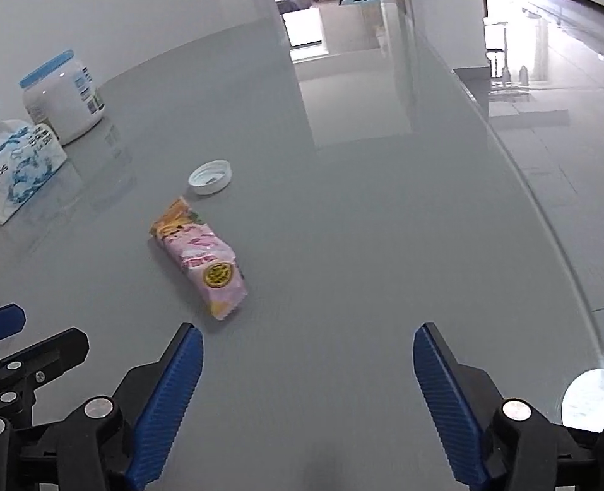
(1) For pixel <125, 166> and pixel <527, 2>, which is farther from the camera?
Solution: pixel <527, 2>
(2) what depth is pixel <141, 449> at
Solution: ~0.07 meters
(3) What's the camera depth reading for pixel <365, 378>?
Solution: ~0.18 meters
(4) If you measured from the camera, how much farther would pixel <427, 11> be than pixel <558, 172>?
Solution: ~0.49 meters
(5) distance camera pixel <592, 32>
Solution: ~2.40 meters
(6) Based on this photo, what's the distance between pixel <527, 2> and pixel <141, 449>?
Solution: ~5.13 meters
